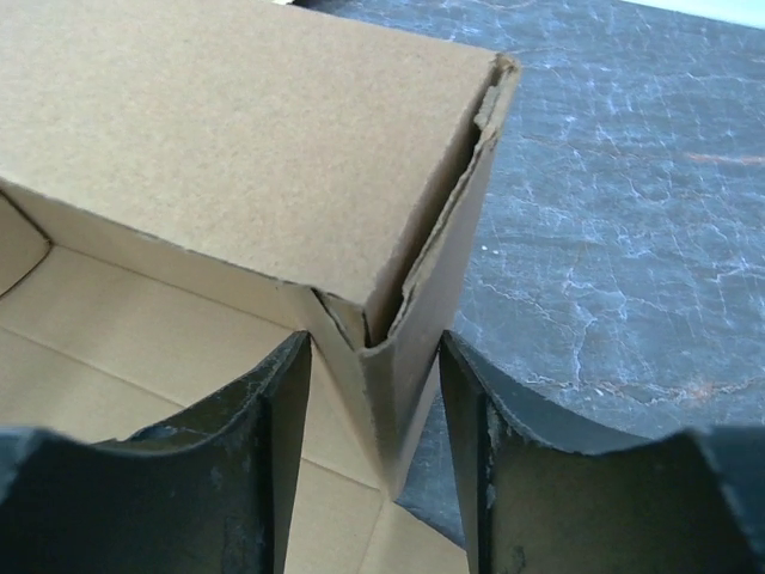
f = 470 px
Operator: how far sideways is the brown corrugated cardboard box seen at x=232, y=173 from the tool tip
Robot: I'd say 3.0 cm left.
